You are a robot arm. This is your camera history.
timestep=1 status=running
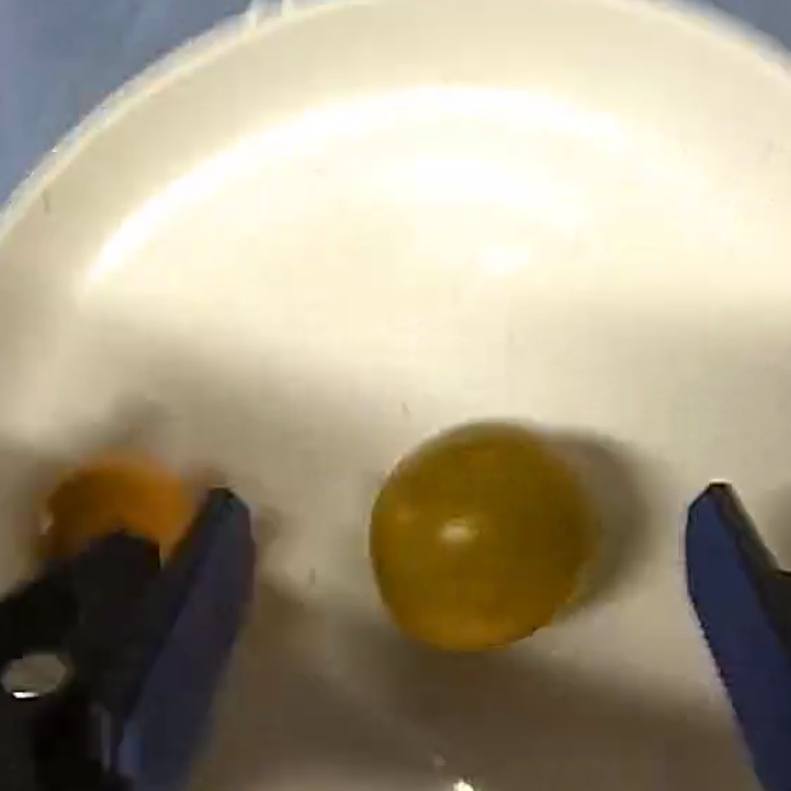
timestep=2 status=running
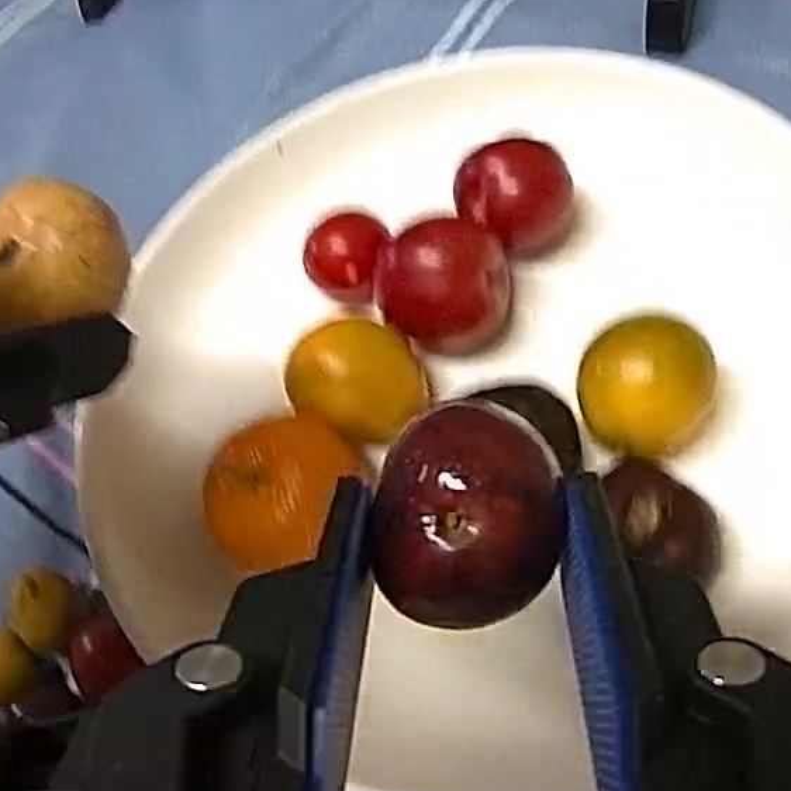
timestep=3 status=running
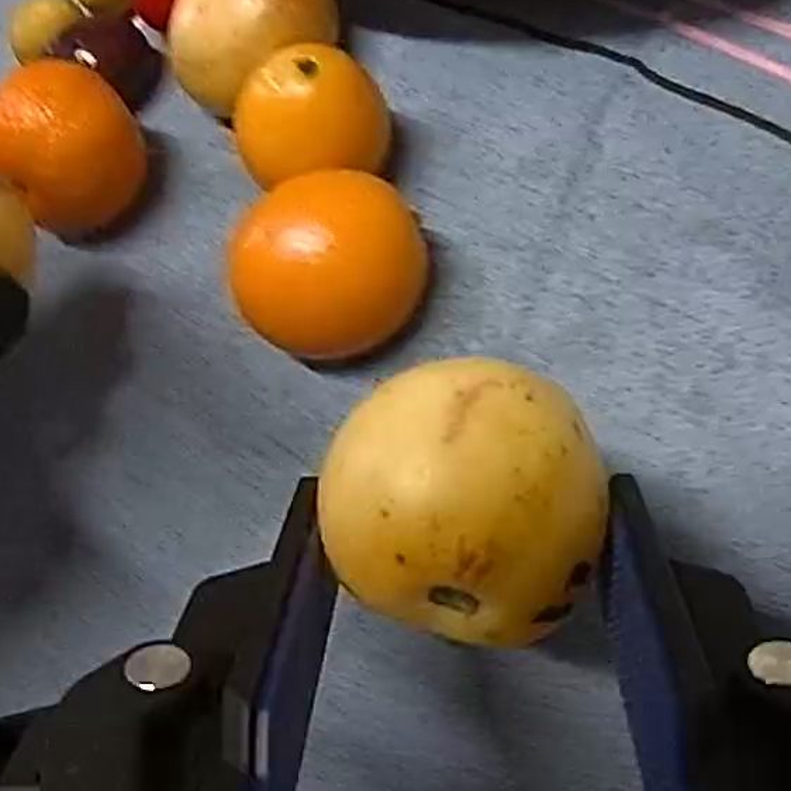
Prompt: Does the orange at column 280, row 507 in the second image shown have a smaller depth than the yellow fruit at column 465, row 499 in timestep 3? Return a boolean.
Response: False

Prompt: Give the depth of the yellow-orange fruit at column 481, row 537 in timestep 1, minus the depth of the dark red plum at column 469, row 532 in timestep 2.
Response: 2.6 cm.

